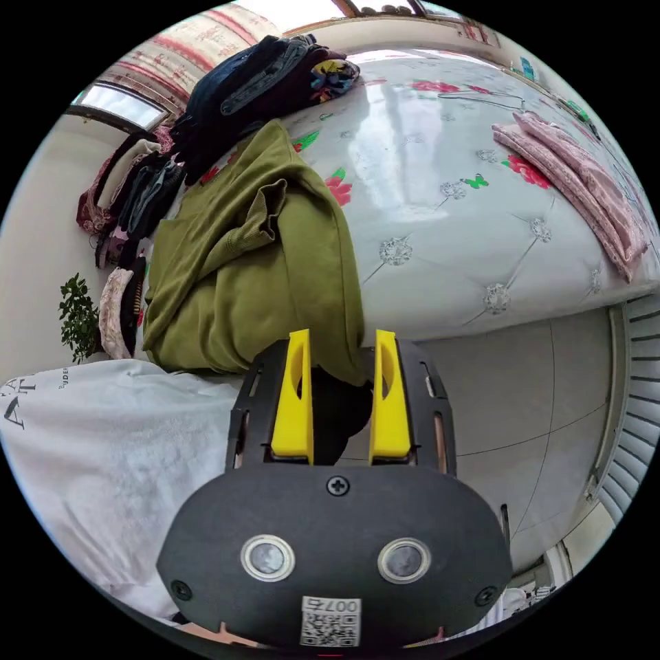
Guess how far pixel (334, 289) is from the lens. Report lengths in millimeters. 215 mm.
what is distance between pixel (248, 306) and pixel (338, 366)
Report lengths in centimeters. 15.7 cm.
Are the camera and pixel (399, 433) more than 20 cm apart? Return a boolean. False
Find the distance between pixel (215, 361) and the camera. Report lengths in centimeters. 32.9 cm.
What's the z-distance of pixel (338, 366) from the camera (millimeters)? 247 mm.
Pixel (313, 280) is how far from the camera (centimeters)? 22.0 cm.
